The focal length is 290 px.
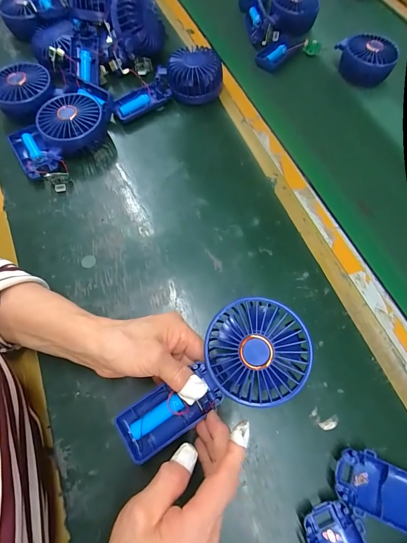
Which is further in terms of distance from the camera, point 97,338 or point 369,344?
point 369,344

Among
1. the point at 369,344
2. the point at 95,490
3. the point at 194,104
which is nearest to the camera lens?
the point at 95,490

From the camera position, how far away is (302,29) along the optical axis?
53.6 centimetres

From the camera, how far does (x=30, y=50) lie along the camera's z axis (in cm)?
51.6

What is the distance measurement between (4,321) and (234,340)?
0.688 ft

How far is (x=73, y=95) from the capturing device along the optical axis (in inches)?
16.36

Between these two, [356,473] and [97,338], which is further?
[356,473]

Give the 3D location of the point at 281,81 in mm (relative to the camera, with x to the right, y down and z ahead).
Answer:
(138, -336, 510)

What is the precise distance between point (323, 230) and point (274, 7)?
0.462 meters

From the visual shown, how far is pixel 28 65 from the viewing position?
1.458 ft

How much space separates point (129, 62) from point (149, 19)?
0.251 feet

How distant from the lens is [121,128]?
0.449 metres

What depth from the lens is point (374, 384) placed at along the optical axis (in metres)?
0.305

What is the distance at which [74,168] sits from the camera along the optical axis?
1.365 ft

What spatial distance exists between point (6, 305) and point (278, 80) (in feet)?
1.771

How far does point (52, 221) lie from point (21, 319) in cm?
16.2

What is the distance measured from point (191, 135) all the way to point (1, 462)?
42.7 cm

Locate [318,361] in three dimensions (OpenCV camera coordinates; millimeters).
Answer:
(124, 97, 316)

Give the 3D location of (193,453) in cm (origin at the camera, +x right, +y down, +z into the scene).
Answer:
(-0.7, 14.2, 23.1)

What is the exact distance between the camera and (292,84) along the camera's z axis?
0.508m

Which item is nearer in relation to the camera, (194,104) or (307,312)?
(307,312)

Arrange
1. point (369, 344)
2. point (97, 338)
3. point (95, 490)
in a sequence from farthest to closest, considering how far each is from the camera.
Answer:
point (369, 344)
point (95, 490)
point (97, 338)

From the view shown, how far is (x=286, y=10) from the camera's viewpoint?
0.526m
